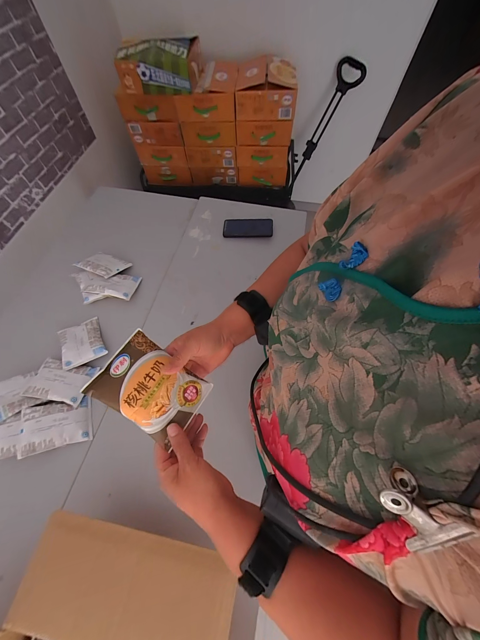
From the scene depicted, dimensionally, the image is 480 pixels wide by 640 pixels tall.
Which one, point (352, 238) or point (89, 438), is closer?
point (352, 238)

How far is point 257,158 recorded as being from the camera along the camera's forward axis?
4.116 feet

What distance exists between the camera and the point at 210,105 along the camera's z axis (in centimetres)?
105.7

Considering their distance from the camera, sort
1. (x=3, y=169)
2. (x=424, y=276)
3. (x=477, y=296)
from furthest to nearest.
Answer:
(x=3, y=169), (x=424, y=276), (x=477, y=296)

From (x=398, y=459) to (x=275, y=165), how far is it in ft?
4.71

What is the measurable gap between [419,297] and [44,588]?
1.897ft

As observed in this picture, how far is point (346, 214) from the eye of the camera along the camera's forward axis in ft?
0.80

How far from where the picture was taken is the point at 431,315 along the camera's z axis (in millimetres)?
149

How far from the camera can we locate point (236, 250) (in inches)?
30.86

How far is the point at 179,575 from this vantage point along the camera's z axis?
1.154 feet

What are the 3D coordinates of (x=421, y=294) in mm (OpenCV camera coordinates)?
(115, -16, 155)

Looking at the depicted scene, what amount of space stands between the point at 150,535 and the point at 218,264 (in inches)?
24.83

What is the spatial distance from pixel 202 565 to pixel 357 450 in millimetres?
352

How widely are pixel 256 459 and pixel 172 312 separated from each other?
1.496 feet

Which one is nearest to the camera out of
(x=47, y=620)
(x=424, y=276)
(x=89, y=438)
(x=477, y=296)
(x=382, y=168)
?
(x=477, y=296)

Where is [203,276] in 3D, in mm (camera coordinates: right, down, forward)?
(-106, -128, 713)

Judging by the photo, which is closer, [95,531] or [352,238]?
[352,238]

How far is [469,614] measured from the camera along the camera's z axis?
0.12m

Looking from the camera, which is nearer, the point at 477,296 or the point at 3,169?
the point at 477,296

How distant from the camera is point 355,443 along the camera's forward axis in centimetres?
18.0

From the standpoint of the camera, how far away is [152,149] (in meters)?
1.31

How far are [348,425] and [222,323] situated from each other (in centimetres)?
22.5

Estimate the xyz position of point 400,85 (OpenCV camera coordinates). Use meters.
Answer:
(1.018, -1.483, 1.545)
